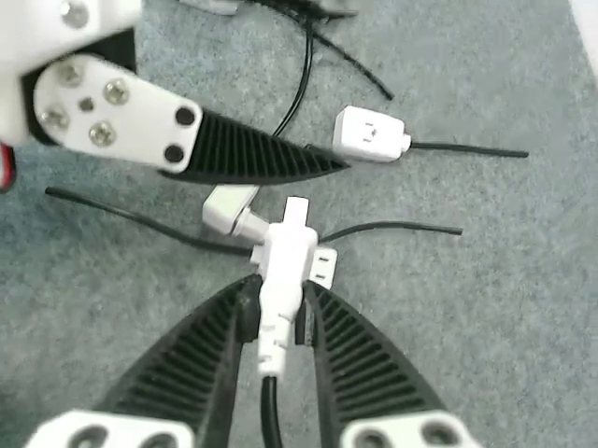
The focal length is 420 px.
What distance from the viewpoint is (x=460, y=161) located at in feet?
1.154

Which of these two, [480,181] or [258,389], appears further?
[480,181]

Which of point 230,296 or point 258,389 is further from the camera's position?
point 258,389

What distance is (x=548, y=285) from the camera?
368 millimetres

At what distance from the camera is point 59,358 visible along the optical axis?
0.250 metres

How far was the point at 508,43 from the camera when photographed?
1.244 feet

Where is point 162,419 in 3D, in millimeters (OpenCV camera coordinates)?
(-25, 34, 74)

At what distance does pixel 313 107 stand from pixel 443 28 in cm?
14.3

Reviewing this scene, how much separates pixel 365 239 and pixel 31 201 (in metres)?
0.220

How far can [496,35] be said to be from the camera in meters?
0.376

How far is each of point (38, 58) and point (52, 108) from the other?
1.3cm

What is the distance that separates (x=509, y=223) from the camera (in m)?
0.362

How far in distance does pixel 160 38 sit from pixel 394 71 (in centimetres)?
17.8

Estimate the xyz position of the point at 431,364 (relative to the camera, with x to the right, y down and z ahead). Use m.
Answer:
(0.095, 0.108, 0.324)

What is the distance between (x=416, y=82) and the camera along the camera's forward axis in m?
0.345

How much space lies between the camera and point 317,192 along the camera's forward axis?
310 millimetres

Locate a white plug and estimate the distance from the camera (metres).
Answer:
(285,257), 0.116 metres

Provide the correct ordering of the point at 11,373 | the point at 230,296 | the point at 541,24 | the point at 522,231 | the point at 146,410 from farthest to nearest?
the point at 541,24 → the point at 522,231 → the point at 11,373 → the point at 230,296 → the point at 146,410
